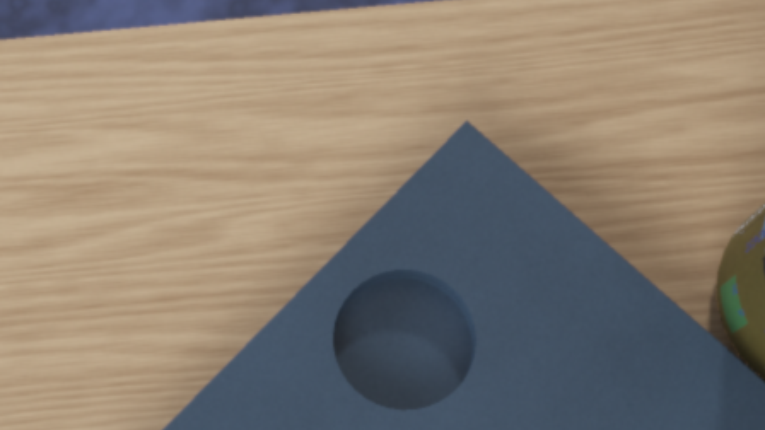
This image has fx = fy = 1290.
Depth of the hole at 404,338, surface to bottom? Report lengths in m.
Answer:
Around 0.009 meters.
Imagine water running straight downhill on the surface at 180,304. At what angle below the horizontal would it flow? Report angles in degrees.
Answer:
Around 0 degrees.
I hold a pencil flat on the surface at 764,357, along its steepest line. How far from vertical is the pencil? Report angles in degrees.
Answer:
Around 0 degrees.
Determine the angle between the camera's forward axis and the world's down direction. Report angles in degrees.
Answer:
Around 17 degrees.
